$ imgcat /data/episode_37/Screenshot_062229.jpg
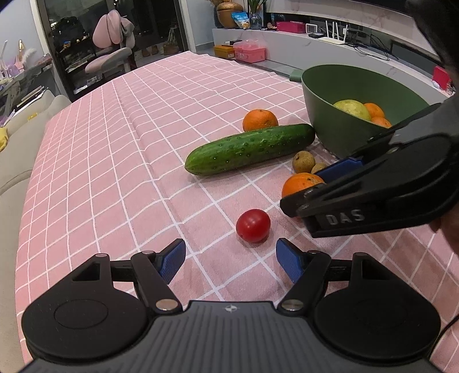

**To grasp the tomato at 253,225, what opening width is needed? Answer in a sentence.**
The width of the tomato at 253,225 is 3.0 centimeters.

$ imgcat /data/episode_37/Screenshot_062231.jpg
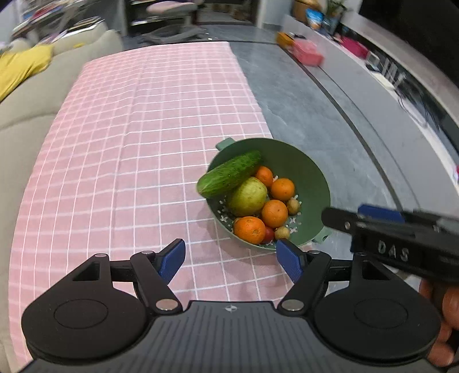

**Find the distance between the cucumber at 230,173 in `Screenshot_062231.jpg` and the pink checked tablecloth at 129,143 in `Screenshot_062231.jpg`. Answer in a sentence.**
The vector from the cucumber at 230,173 in `Screenshot_062231.jpg` to the pink checked tablecloth at 129,143 in `Screenshot_062231.jpg` has a length of 27.5 centimeters.

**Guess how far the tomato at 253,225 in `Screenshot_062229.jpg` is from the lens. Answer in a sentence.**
The picture puts the tomato at 253,225 in `Screenshot_062229.jpg` at a depth of 17.6 centimeters.

